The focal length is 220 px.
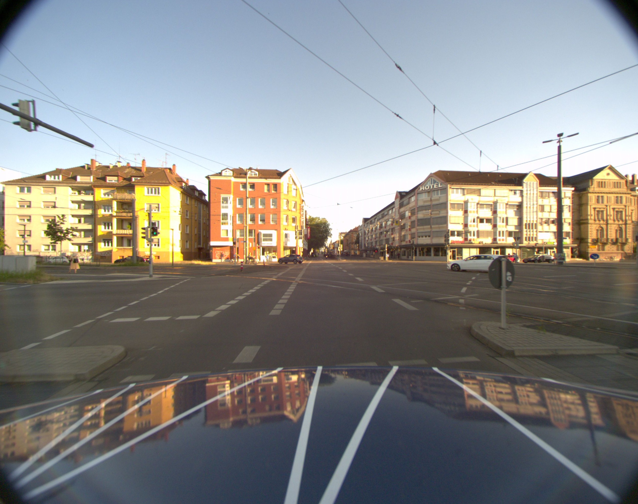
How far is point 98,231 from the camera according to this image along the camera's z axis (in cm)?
4382

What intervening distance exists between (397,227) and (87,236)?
235 feet

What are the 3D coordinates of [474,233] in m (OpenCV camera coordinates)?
(33.48, -4.47, 48.68)

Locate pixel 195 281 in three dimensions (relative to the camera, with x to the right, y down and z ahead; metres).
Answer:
(-7.20, 1.54, 12.87)

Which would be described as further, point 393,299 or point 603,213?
point 603,213

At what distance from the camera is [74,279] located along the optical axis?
13397mm

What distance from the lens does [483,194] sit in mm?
48262

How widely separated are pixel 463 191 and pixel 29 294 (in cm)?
6000

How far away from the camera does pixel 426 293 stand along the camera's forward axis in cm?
912

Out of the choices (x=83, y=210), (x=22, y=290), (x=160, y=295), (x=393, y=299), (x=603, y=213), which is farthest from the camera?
(x=603, y=213)

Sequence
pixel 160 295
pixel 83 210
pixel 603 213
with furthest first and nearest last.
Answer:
pixel 603 213, pixel 83 210, pixel 160 295

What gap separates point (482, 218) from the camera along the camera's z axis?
52.2 metres

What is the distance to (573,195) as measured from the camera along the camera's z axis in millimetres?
52712

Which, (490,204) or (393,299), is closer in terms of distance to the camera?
(393,299)

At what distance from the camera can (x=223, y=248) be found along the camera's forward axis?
44940 millimetres

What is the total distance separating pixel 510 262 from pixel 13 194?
77.2 m

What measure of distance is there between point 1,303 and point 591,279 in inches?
1103

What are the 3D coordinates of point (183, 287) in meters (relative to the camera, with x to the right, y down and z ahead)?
(-6.66, 1.59, 10.91)

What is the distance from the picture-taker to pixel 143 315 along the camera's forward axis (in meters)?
6.13

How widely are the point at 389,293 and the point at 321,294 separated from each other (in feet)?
9.13

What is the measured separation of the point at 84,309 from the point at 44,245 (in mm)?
58204

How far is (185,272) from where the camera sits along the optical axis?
60.7 feet
